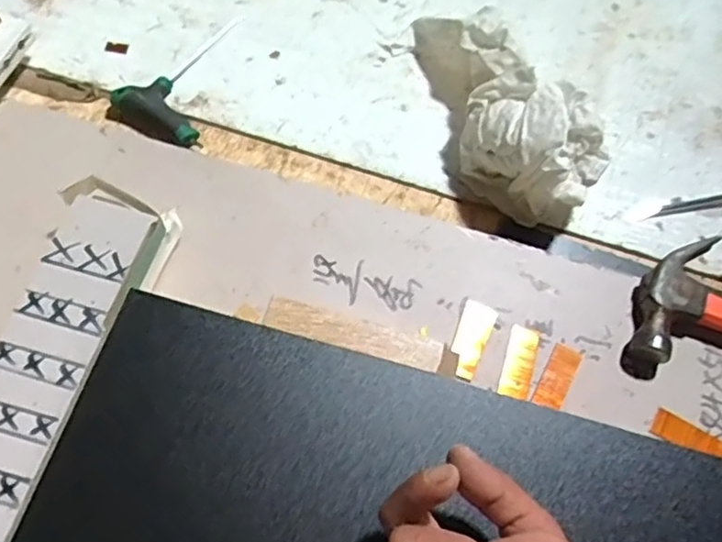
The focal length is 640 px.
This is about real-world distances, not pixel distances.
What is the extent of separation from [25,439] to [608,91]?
0.508 m

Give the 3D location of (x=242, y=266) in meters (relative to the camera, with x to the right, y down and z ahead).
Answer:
(-0.079, -0.003, 0.423)

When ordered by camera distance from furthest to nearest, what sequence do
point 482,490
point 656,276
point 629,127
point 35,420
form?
point 629,127, point 656,276, point 35,420, point 482,490

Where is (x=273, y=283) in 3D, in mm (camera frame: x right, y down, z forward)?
(-57, 8, 418)

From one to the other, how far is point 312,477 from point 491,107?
28.0cm

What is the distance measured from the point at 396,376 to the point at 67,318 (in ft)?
0.624

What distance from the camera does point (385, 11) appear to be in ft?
1.784

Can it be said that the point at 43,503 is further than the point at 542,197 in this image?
No

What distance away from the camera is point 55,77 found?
19.46 inches

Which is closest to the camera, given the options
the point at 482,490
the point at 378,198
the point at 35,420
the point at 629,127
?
the point at 482,490

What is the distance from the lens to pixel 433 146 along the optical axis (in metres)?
0.495

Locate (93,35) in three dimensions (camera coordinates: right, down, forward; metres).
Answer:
(-0.215, -0.189, 0.511)

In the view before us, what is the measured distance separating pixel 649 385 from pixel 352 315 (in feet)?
0.650

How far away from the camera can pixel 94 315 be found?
36.4 centimetres

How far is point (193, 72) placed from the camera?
50.4cm

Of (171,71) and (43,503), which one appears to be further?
(171,71)

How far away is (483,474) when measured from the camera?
0.987 feet

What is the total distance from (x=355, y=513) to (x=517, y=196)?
252 millimetres

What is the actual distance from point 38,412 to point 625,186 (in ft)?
1.435

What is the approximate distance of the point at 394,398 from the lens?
1.172ft

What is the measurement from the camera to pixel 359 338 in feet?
1.216

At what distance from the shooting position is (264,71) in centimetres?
50.8
